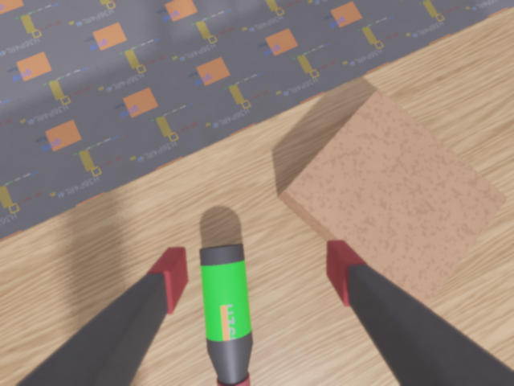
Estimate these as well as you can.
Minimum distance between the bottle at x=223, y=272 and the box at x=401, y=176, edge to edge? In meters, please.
0.060 m
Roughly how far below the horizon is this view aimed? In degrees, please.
82 deg
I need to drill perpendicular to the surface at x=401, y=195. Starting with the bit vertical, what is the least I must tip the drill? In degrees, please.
0 deg
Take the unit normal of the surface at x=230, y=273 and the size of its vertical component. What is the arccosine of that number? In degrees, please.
20 deg
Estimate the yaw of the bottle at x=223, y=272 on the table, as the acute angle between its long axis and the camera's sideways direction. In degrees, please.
84 deg
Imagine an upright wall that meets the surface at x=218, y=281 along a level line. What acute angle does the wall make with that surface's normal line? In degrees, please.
10 deg
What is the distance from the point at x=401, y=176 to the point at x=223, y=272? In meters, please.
0.180 m
